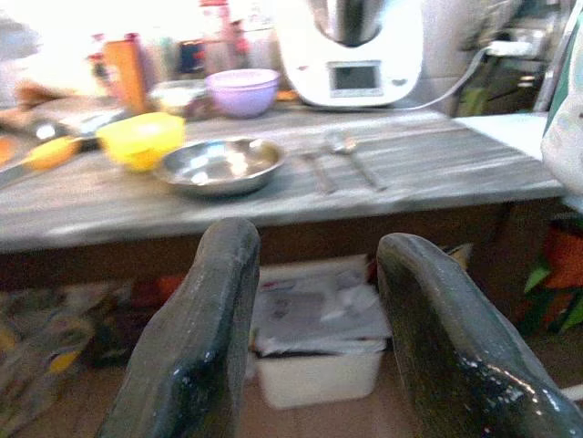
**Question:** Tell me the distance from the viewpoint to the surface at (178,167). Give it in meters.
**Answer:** 0.456

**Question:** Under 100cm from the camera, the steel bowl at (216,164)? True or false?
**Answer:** True

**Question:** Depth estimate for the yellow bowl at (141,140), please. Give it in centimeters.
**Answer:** 45.7

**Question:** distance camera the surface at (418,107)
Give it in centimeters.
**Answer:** 74.7

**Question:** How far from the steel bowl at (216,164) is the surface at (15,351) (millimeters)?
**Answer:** 692

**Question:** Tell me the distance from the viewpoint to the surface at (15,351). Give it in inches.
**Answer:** 31.3

